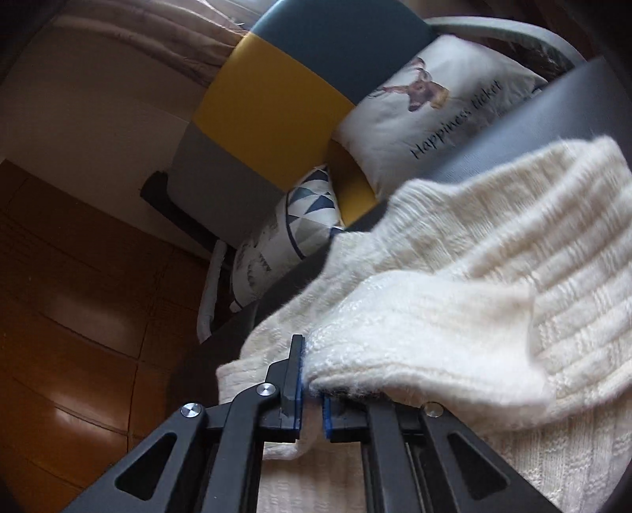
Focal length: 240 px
Camera-wise, point (243, 352) or point (130, 297), which is closer? Answer in a sentence.
Answer:
Checking point (243, 352) against point (130, 297), the one with less depth is point (243, 352).
What distance is point (211, 131) from the camera at? Answer in a sentence.
Answer:
The image puts point (211, 131) at a depth of 675 millimetres.
What's the camera's distance to point (196, 187)? Answer in a sentence.
Answer:
Point (196, 187) appears at a camera distance of 853 millimetres.
